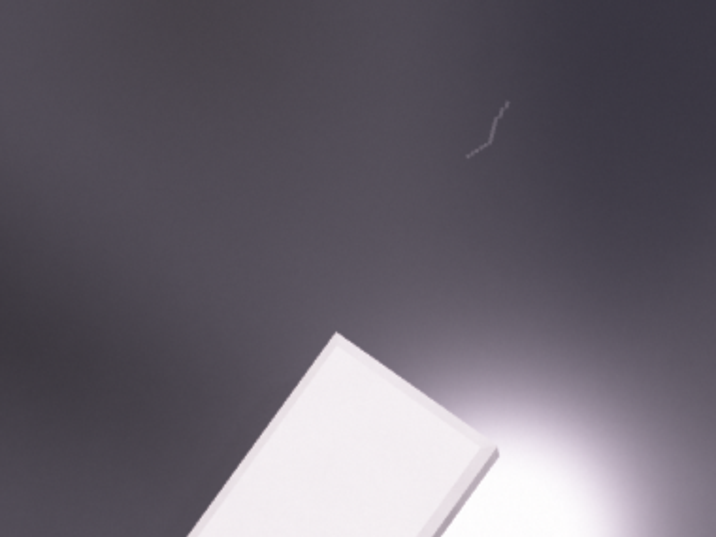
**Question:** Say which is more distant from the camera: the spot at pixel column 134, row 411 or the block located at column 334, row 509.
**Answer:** The farther one is the spot at pixel column 134, row 411.

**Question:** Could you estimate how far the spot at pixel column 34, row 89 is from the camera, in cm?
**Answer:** Maybe 16.3 cm.

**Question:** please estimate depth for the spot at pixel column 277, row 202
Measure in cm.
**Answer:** Roughly 15.5 cm from the viewpoint.

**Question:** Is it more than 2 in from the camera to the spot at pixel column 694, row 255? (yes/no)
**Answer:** Yes

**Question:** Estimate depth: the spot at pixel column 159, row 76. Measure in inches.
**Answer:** Somewhere near 6.3 in.

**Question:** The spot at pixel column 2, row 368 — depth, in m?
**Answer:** About 0.155 m.

